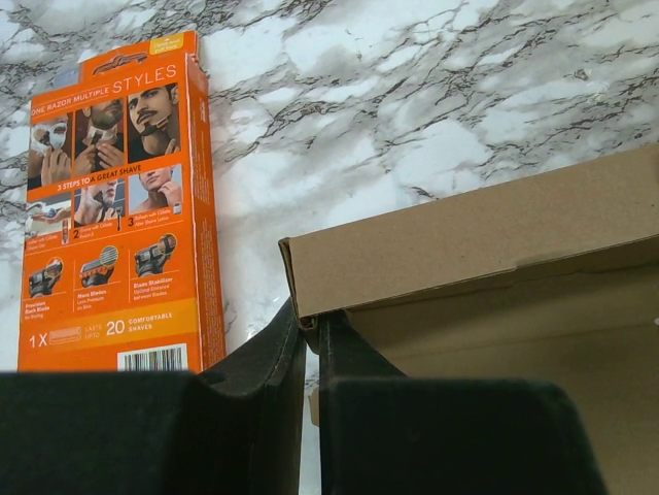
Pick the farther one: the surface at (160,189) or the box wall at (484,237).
surface at (160,189)

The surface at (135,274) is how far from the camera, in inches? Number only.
7.5

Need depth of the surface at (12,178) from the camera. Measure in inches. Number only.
10.0

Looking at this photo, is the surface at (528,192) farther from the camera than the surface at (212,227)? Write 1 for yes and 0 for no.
0

